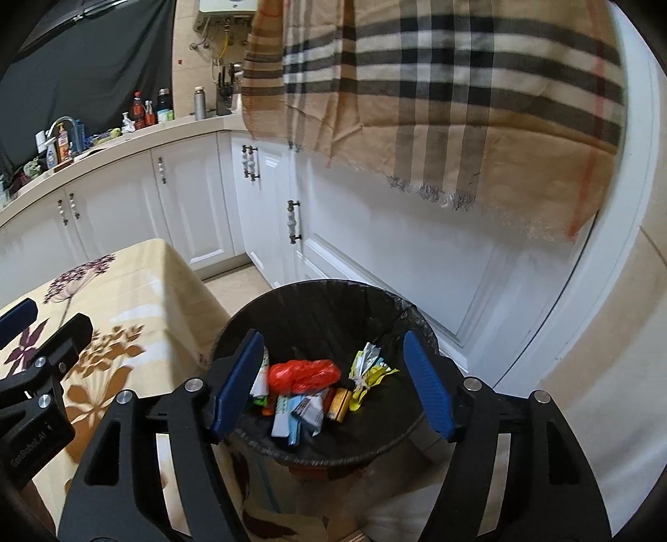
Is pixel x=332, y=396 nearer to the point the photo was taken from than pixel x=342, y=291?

yes

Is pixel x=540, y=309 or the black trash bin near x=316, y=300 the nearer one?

pixel x=540, y=309

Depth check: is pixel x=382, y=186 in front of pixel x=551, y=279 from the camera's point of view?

no

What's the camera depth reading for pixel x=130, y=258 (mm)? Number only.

307

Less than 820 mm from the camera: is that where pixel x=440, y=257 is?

yes

